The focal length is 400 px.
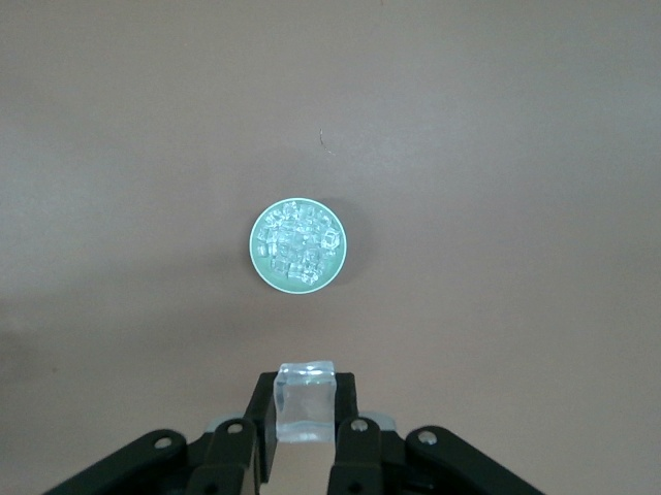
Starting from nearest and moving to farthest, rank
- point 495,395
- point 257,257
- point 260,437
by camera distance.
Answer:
1. point 260,437
2. point 257,257
3. point 495,395

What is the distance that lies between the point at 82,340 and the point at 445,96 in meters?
0.67

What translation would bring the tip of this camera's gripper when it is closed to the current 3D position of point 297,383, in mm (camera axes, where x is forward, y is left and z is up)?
(-21, 2, 12)

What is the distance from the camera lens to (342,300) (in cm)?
62.1

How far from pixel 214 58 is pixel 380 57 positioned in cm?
23.9

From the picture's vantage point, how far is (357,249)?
2.003 feet

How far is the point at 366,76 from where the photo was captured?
1.894 feet

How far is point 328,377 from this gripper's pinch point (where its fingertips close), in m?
0.03

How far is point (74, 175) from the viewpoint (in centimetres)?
58.6

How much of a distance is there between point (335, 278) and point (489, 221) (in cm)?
25.2

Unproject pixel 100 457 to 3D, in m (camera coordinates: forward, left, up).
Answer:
(0.647, 0.380, -0.341)

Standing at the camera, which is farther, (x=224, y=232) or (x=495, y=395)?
(x=495, y=395)

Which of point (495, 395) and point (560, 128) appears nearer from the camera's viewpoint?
point (560, 128)

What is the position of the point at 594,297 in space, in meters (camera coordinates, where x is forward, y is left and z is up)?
(0.631, -0.416, -0.077)

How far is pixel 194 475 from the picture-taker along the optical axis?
0.09 metres

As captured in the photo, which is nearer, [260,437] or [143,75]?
[260,437]

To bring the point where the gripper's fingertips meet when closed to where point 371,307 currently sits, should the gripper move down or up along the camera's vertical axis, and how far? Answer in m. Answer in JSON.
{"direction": "down", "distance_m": 0.032}

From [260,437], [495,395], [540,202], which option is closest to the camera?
[260,437]

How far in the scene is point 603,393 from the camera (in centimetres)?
65.4

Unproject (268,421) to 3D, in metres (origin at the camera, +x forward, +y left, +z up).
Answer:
(0.129, 0.021, -0.056)

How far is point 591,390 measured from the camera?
65.3 cm

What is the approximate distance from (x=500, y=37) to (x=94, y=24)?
579 mm

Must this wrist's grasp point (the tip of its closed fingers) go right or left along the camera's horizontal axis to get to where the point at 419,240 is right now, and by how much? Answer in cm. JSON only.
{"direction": "right", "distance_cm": 14.4}

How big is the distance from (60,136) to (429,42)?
553mm

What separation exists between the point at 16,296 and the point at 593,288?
2.953 ft

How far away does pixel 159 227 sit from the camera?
59.9cm

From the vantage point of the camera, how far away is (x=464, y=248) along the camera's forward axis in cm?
61.5
